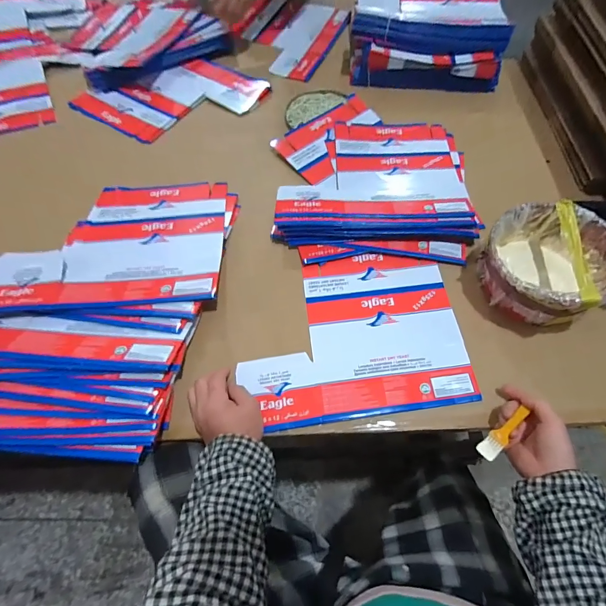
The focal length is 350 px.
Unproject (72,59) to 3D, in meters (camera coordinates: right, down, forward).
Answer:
(-0.542, -0.578, 0.932)

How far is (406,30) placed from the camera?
0.785 metres

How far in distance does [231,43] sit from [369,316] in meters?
0.814

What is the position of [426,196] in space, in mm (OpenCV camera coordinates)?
(234, -197, 649)

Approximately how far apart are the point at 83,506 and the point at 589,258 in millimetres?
1462

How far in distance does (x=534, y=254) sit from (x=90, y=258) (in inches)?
29.06

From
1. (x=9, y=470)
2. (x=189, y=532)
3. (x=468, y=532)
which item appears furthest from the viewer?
(x=9, y=470)

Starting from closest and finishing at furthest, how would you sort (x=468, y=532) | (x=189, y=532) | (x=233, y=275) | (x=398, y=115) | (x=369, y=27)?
(x=189, y=532)
(x=468, y=532)
(x=233, y=275)
(x=369, y=27)
(x=398, y=115)

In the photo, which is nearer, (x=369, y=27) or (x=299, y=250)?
(x=299, y=250)

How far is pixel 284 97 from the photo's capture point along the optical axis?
2.818ft

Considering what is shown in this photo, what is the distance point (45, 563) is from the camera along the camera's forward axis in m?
1.076

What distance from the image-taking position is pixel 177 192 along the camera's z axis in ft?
2.366

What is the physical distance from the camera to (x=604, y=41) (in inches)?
55.84

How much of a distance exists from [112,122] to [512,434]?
96.4cm

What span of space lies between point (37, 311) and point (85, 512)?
898mm

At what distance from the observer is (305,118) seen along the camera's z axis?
0.798 m

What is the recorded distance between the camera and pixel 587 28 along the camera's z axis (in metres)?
1.504

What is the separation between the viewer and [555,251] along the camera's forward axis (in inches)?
22.13

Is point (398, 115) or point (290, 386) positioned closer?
point (290, 386)

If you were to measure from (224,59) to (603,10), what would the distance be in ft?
5.553

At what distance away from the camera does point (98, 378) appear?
486 millimetres

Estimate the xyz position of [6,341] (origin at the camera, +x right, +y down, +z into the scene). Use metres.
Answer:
(-0.404, 0.056, 0.528)

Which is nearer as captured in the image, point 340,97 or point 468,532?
point 468,532
